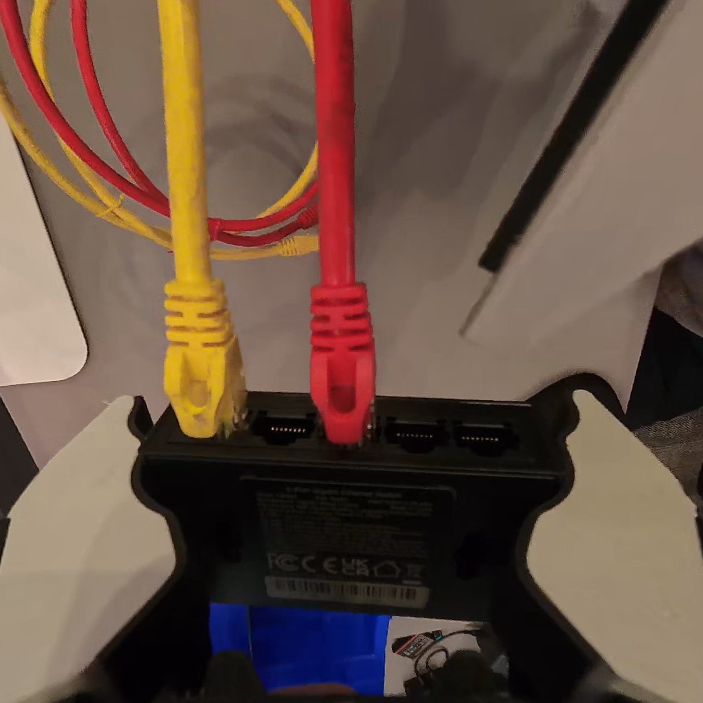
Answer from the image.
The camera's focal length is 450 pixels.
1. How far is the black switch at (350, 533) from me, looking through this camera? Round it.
Depth: 9 cm.
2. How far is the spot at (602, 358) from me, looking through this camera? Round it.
Depth: 44 cm.
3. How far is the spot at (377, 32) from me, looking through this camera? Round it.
Depth: 33 cm.
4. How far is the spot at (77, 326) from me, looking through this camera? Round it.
Depth: 35 cm.
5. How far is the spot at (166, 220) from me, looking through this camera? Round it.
Depth: 34 cm.
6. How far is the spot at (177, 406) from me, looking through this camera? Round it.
Depth: 9 cm.
